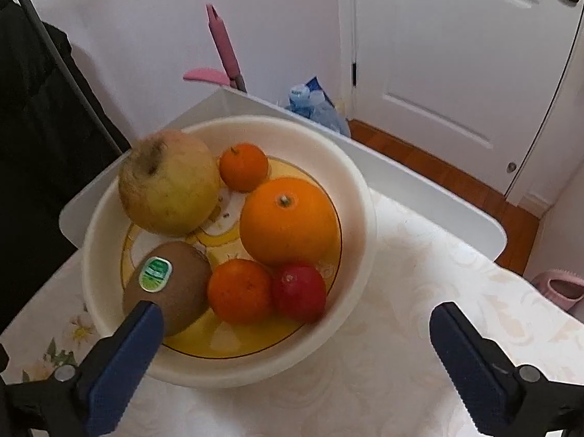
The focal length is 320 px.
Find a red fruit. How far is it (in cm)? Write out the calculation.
Pixel: (297, 288)
Edges: (298, 263), (298, 321)
Apparent size = 321 − 263 = 58 px
Physical size ≈ 2.9 cm
Depth = focal length × physical size ÷ apparent size = 320 × 2.9 ÷ 58 = 16.0 cm
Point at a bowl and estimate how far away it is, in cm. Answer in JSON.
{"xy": [283, 139], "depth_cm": 22.9}
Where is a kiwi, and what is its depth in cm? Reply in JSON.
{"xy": [183, 281], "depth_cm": 15.7}
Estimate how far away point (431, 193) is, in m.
0.183
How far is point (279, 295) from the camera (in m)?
0.153
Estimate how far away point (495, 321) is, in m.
0.160
